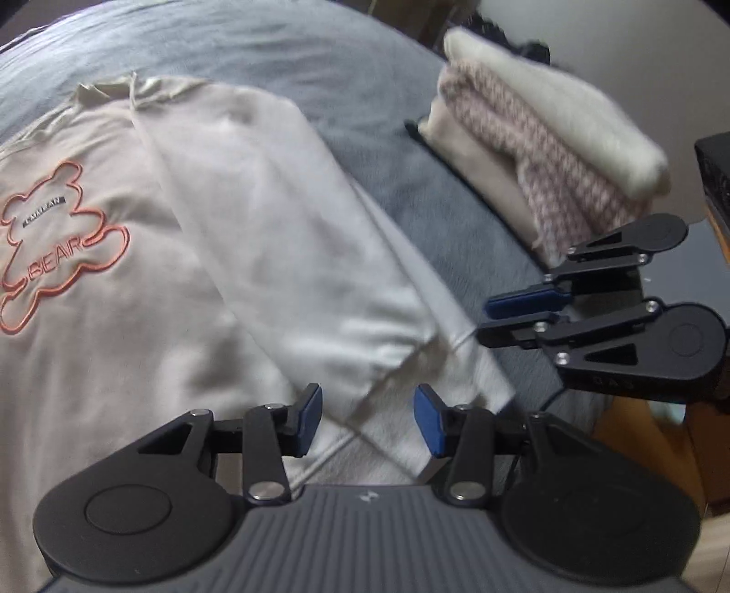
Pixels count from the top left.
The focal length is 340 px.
Q: Farther one, the cream sweatshirt located at column 136, row 255 or the grey blanket located at column 373, row 151?
A: the grey blanket B: the cream sweatshirt
A: A
Q: Find the distance between the point at column 274, row 276 and the camera.
A: 20 cm B: 29 cm
A: A
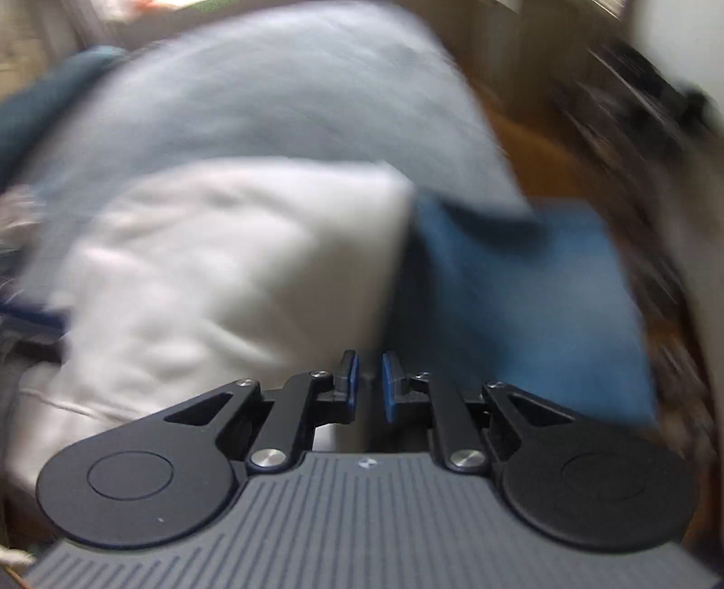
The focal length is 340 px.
Q: Farther one, the point at column 403, row 60 or the point at column 399, row 113?
A: the point at column 399, row 113 B: the point at column 403, row 60
A: B
Q: Find the distance between the point at column 412, row 107 and the camera.
A: 105 cm B: 33 cm C: 59 cm D: 187 cm
A: C
